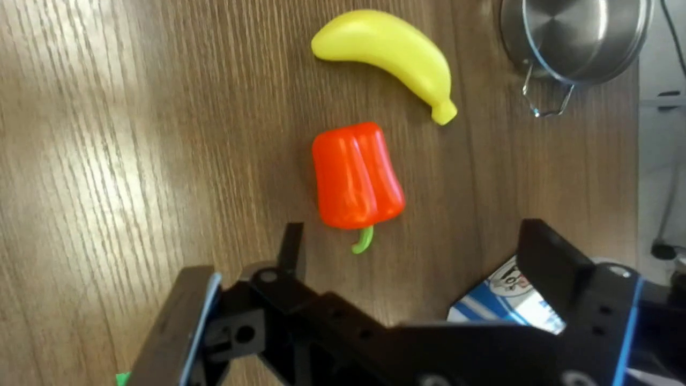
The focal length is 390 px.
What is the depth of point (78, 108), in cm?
20.6
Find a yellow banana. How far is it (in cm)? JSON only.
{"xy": [396, 46], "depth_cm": 21.7}
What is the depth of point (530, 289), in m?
0.264
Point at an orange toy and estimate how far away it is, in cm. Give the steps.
Pixel: (354, 175)
Endpoints: (318, 200), (394, 174)
Apparent size = sqrt((394 - 318)**2 + (200 - 174)**2) = 80 px
Real size ~ 4.7 cm
Distance = focal length * real size / apparent size = 390 * 4.7 / 80 = 22.9 cm
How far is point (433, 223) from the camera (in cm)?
27.8
